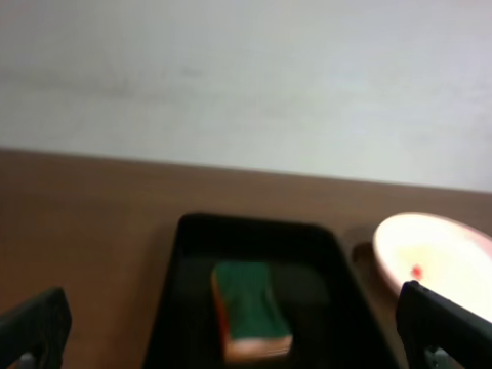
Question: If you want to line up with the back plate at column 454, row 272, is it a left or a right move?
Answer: right

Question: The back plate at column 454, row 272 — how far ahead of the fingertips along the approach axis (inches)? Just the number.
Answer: 10.0

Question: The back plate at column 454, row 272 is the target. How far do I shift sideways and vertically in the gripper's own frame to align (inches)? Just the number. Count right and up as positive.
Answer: (10.8, -8.2)

